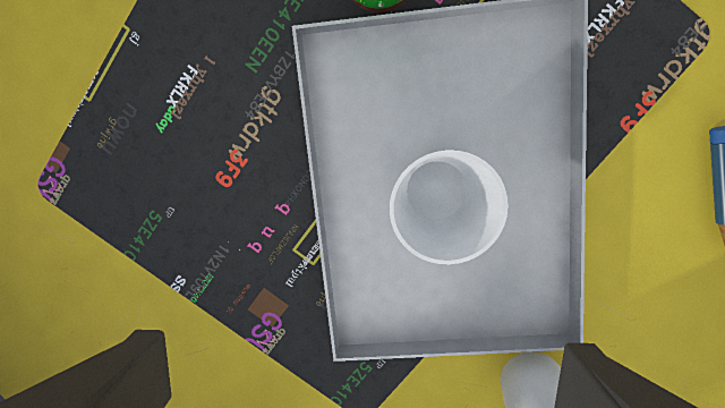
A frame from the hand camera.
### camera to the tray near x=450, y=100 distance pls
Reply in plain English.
Seen from the camera, the tray near x=450, y=100 lies at a depth of 35.3 cm.

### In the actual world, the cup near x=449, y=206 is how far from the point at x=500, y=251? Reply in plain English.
A straight line from the cup near x=449, y=206 to the point at x=500, y=251 would be 6.6 cm long.

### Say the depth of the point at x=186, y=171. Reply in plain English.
The estimated depth of the point at x=186, y=171 from the camera is 38.6 cm.

